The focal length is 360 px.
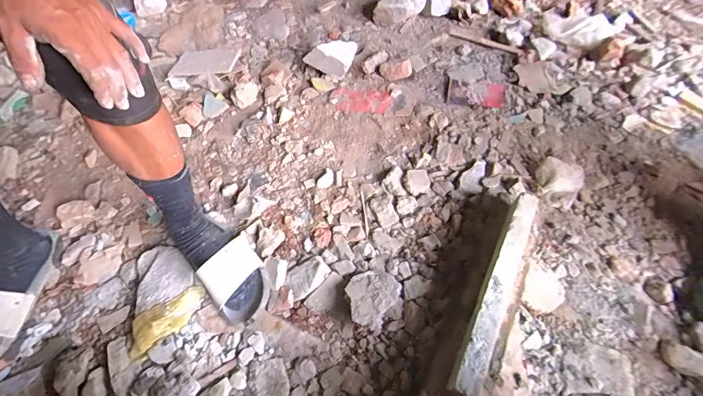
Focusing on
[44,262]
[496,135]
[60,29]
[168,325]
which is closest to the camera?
[60,29]

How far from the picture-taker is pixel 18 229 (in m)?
0.678

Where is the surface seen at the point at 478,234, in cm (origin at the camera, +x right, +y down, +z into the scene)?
(24.8, 7.1, 70.9)

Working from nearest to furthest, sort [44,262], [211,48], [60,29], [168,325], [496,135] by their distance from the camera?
[60,29]
[168,325]
[44,262]
[496,135]
[211,48]

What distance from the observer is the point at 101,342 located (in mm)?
667

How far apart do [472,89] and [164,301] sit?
896 millimetres

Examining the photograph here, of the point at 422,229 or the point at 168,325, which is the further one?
the point at 422,229

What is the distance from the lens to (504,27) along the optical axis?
114.1 cm

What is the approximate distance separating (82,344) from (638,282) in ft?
3.370

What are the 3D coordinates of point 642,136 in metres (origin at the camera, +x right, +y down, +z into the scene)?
(0.708, -0.149, 0.883)

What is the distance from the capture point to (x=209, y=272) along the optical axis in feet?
2.118

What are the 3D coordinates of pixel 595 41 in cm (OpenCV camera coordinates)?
(72.7, -46.6, 108.1)

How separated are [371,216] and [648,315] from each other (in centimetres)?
52.0

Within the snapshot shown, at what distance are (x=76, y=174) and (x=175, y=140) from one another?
1.884ft

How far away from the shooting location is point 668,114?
0.938m

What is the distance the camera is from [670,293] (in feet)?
2.142

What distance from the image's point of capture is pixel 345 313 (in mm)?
653

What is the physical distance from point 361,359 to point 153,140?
473mm

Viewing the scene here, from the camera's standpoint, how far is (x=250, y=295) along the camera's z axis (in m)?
0.652

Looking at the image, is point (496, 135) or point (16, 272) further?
point (496, 135)

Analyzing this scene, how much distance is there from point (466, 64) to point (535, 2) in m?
0.482

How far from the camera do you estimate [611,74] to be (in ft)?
3.417

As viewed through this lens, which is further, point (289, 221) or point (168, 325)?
point (289, 221)
